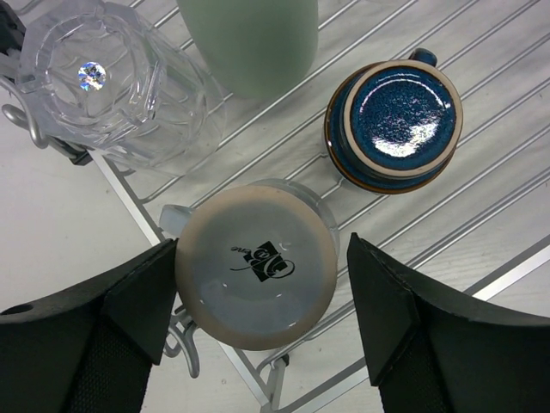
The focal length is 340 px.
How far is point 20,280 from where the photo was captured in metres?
0.298

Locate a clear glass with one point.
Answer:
(112,86)

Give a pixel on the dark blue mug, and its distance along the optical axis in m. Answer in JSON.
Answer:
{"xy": [394, 125], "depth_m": 0.144}

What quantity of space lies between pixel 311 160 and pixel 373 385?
0.189 m

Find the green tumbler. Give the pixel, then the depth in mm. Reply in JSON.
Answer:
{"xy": [249, 39], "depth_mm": 151}

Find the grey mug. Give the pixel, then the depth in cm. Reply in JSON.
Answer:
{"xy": [256, 267], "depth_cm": 13.9}

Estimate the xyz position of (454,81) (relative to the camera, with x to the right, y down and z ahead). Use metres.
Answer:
(0.136, -0.100, 0.260)

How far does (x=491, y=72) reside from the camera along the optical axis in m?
0.258

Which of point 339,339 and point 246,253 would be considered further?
point 339,339

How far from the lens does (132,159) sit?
6.98 inches

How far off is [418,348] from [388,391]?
0.099ft

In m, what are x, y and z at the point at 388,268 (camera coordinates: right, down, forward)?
(0.033, 0.018, 0.102)

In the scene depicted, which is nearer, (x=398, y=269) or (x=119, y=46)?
(x=398, y=269)

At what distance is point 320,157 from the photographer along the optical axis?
271 millimetres

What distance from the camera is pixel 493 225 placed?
0.262 meters

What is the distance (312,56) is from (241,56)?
0.218 ft

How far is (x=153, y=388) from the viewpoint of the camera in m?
0.292

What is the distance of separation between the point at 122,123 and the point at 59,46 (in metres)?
0.042

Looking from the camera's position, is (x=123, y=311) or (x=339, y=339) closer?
(x=123, y=311)

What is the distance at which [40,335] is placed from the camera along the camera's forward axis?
0.065m

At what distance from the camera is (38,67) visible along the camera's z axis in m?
0.147
